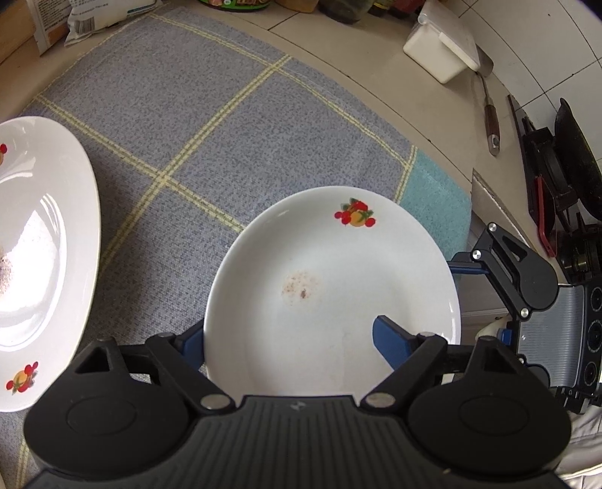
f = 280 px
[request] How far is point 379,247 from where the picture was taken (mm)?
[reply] 187 mm
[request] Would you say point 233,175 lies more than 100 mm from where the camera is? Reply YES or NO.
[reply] YES
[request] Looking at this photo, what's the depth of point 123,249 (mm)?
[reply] 143 mm
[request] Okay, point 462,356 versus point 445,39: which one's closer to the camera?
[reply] Point 462,356
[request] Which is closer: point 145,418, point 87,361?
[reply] Point 145,418
